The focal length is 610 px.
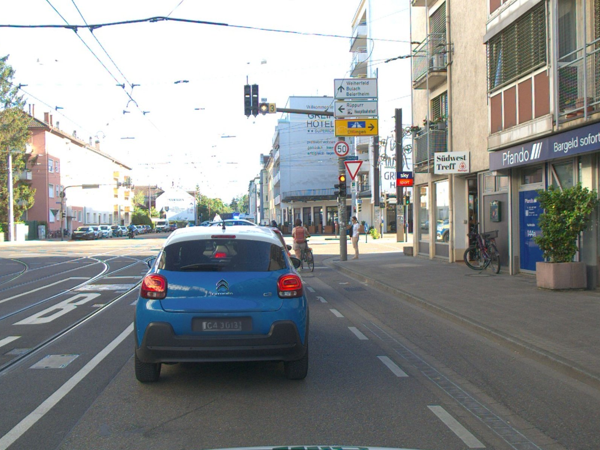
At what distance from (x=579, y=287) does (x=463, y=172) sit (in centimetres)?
679

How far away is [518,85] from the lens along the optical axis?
13365 mm

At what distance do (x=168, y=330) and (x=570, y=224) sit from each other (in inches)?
346

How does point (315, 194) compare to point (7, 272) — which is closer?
point (7, 272)

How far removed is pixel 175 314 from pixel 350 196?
59.8 meters

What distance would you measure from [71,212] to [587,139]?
74.6 metres

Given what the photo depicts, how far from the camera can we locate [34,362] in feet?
22.2

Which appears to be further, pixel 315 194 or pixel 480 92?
pixel 315 194

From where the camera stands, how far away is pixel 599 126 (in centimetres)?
1060

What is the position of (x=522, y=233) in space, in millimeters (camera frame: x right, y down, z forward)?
(5400, 183, 14806)

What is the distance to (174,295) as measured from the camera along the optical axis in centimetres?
555

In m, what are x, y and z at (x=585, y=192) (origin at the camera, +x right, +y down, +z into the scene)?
(5.27, -0.58, 11.26)

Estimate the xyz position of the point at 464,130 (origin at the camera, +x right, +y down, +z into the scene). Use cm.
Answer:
(491, -268, 1813)

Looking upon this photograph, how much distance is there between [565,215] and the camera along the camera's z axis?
11.5 metres

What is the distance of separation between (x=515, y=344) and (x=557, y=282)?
4.52 m

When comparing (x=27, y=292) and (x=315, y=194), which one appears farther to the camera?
(x=315, y=194)

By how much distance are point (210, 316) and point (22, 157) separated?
59.6m

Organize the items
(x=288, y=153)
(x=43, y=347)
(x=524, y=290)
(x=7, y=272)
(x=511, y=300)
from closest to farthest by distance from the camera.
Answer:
(x=43, y=347), (x=511, y=300), (x=524, y=290), (x=7, y=272), (x=288, y=153)

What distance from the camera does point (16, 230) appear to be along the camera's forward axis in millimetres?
59045

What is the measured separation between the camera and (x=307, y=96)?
74173 mm

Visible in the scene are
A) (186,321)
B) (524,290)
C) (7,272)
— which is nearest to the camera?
(186,321)

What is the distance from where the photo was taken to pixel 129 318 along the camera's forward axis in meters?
9.73

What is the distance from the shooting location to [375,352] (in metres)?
7.36
